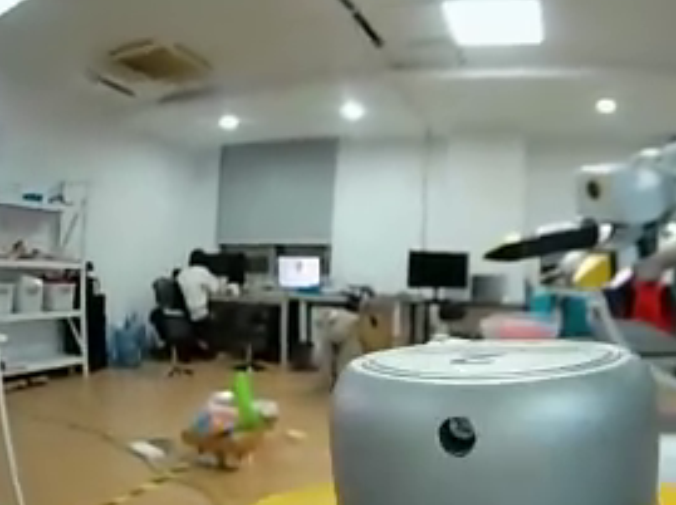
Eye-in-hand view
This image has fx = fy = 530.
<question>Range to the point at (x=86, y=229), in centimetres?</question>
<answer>479.5 cm</answer>
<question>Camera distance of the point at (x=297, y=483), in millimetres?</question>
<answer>2360 mm</answer>
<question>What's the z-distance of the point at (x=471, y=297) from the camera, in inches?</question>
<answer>197.1 in</answer>
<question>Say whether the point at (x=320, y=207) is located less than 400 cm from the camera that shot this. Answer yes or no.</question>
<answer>no</answer>
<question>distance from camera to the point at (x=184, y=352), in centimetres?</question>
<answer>542.9 cm</answer>
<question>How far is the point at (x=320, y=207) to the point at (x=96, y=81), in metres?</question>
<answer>2.579 m</answer>
